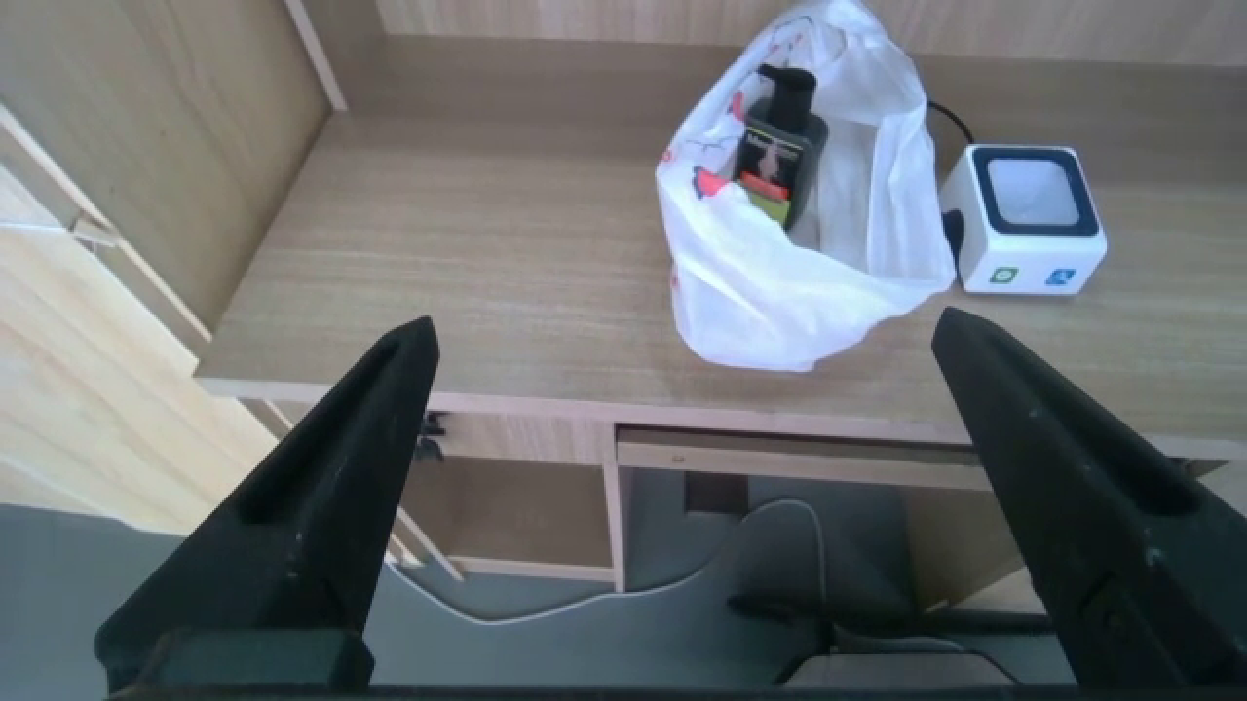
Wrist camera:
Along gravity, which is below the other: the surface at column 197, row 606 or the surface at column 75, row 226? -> The surface at column 75, row 226
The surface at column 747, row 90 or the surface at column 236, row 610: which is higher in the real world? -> The surface at column 236, row 610
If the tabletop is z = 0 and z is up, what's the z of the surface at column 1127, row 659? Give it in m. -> 0.327m
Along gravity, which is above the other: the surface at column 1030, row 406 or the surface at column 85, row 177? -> The surface at column 1030, row 406
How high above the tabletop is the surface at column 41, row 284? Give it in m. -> 0.039m
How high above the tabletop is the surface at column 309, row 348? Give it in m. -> 0.000m
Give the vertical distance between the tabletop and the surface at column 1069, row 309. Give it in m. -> 0.000m
